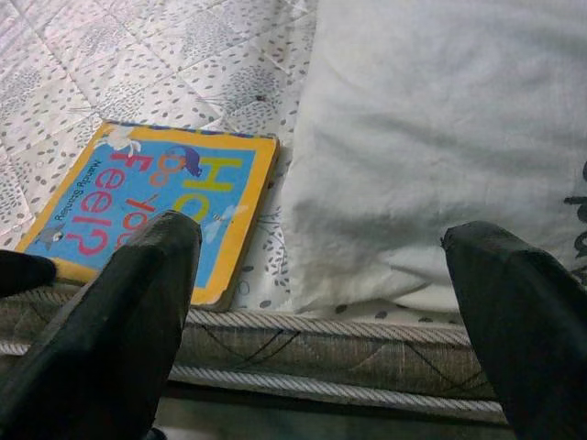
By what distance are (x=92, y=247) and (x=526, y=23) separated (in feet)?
1.084

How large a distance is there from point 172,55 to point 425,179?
37.7 centimetres

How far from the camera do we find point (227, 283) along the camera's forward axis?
27.2 cm

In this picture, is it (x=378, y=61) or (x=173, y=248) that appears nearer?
(x=173, y=248)

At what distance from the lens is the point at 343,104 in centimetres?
21.8

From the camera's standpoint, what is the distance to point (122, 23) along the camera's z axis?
0.507 metres

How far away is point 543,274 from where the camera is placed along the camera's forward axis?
68mm

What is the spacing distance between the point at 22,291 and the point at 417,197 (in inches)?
11.50

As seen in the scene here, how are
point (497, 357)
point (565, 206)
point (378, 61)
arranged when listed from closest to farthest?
point (497, 357) → point (565, 206) → point (378, 61)

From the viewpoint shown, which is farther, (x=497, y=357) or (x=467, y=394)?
(x=467, y=394)

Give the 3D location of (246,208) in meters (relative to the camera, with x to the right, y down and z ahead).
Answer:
(-0.041, -0.008, 0.308)

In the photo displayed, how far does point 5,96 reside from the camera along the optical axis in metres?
0.448

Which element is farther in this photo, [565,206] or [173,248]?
[565,206]

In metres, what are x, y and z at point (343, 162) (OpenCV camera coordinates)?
(0.028, -0.032, 0.217)

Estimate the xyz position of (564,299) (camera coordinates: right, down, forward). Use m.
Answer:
(0.045, 0.014, 0.063)

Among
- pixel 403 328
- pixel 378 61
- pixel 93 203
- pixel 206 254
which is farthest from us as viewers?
pixel 93 203

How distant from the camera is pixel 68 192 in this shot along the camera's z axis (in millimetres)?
340

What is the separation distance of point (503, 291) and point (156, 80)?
0.442 metres

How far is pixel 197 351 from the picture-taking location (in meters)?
0.287

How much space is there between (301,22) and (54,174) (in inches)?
13.16

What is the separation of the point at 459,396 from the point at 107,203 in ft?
1.061

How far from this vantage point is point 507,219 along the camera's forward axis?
19.0cm

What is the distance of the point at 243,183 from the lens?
322mm
